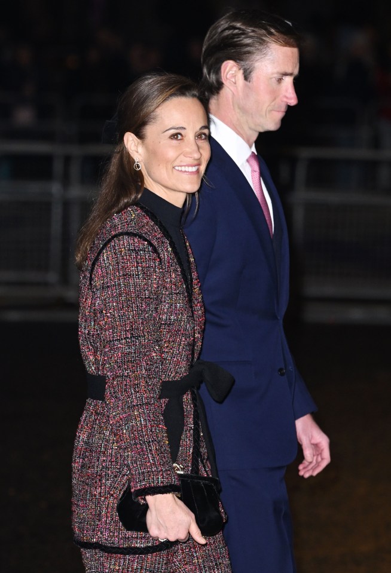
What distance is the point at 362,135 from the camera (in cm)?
2856

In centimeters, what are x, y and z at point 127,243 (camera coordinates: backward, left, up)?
(-466, 17, 11)

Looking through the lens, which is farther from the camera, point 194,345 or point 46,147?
point 46,147

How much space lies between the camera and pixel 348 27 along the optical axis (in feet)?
114

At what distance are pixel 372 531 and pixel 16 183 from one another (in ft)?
42.1

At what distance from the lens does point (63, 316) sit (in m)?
18.2

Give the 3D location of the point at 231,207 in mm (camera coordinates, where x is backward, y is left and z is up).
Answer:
(-5840, -111, 244)

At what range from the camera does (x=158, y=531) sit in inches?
173

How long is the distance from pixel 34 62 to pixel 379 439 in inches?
880

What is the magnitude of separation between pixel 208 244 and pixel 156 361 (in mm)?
1092

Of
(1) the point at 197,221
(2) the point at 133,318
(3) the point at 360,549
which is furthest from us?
(3) the point at 360,549

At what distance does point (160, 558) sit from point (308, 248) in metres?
13.9

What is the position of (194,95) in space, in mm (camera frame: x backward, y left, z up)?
(-5023, 2, 505)

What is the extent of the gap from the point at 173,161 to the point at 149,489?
0.98 metres

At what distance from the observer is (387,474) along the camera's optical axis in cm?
1081

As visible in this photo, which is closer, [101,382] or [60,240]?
[101,382]

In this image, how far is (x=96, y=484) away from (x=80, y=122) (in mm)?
24245

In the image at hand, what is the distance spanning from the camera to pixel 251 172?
6.32m

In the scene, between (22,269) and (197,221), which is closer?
(197,221)

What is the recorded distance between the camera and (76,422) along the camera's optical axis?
12.5m

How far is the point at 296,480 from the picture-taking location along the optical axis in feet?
35.0

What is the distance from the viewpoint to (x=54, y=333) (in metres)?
17.2

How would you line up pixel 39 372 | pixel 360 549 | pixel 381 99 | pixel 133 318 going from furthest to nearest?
pixel 381 99
pixel 39 372
pixel 360 549
pixel 133 318
